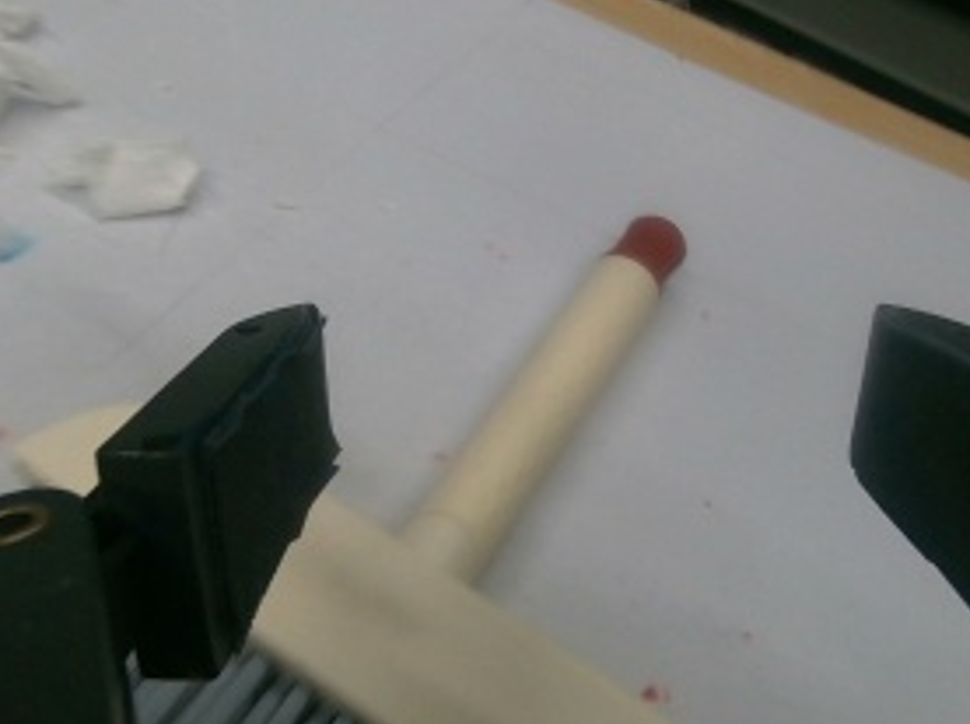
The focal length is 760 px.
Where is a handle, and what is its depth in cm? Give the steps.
Location: (562, 382)
Endpoints: (518, 369), (588, 415)
Apparent size = sqrt((588 - 518)^2 + (415 - 369)^2) = 84 px
Actual size: about 2.4 cm
Depth = focal length * actual size / apparent size = 760 * 2.4 / 84 = 21.7 cm
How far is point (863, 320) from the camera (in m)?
0.28
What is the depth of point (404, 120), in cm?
28.7
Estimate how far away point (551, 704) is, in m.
0.14
